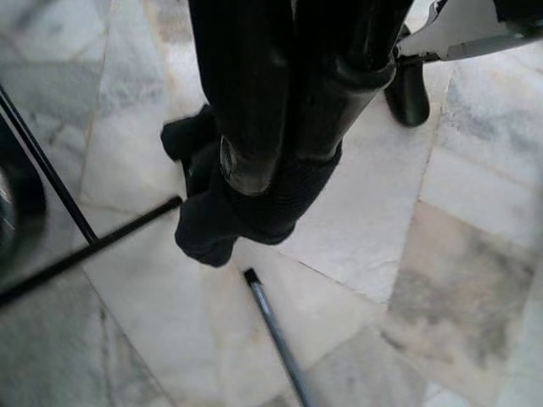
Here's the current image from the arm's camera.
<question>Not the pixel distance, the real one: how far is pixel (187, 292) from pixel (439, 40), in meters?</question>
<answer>The distance is about 0.579 meters.</answer>
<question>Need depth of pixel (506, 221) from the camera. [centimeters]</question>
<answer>69.5 centimeters, roughly.</answer>
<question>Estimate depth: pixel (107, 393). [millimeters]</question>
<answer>Its depth is about 642 millimeters.</answer>
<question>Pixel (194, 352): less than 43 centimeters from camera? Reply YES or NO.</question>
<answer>NO</answer>
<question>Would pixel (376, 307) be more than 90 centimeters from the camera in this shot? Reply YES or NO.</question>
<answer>NO</answer>
